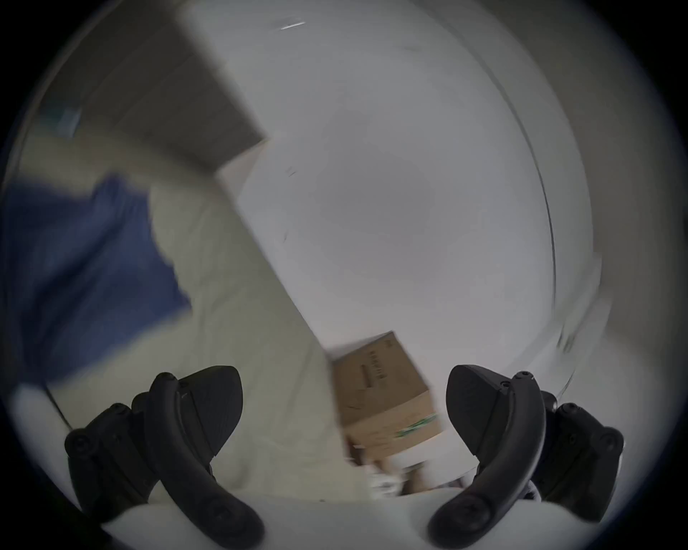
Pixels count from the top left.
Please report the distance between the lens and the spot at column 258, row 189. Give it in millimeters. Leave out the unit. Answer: 1058
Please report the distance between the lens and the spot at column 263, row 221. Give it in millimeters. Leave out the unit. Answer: 1112
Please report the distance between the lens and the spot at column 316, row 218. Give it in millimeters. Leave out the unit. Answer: 1157
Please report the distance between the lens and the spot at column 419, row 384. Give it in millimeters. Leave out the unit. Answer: 903
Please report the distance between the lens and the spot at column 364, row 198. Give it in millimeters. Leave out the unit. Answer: 1168
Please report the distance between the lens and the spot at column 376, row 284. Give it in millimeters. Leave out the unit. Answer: 1318
